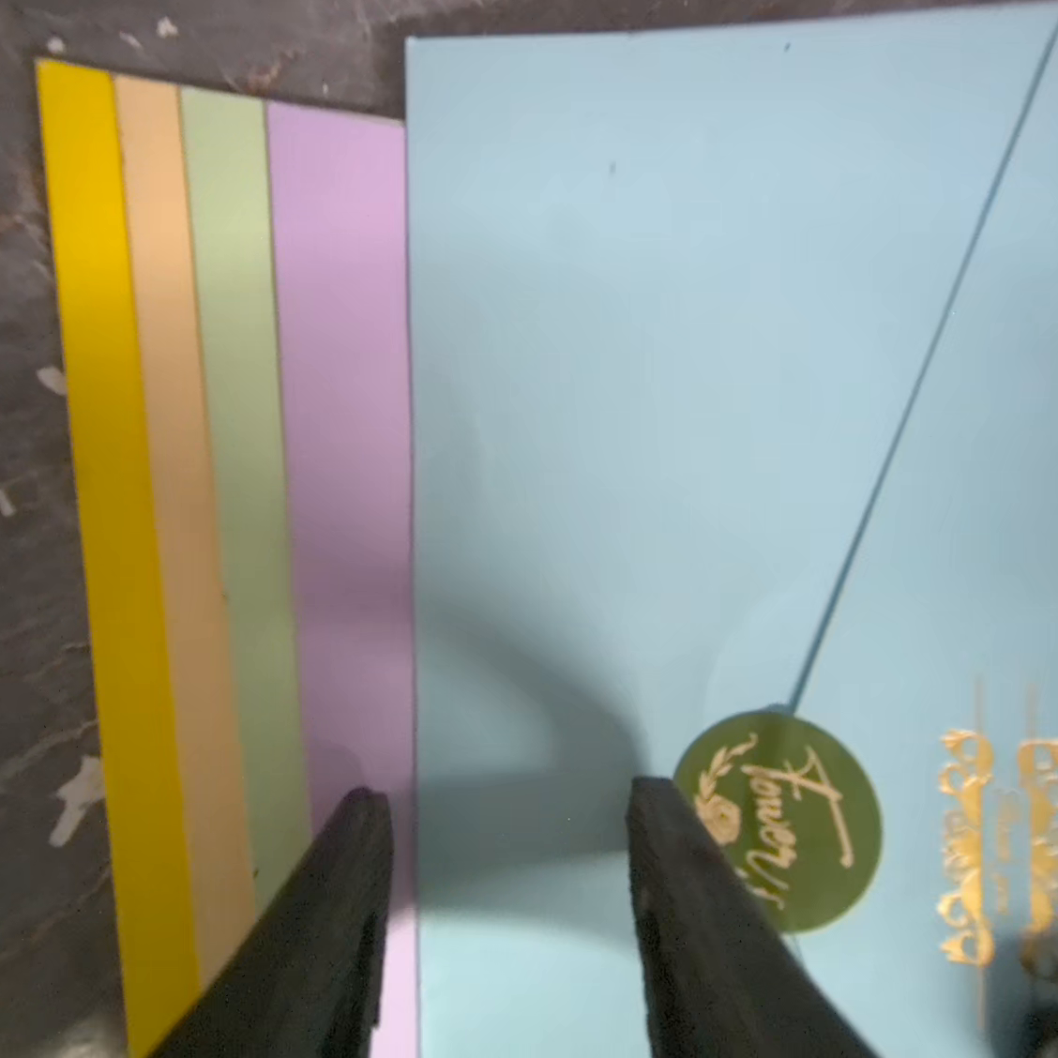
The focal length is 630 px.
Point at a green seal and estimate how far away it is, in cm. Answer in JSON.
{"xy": [769, 778], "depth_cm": 10.3}
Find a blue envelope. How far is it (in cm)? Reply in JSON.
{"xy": [820, 364], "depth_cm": 10.3}
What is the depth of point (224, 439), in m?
0.09
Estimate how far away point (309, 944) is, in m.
0.07
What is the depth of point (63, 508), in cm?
8.2
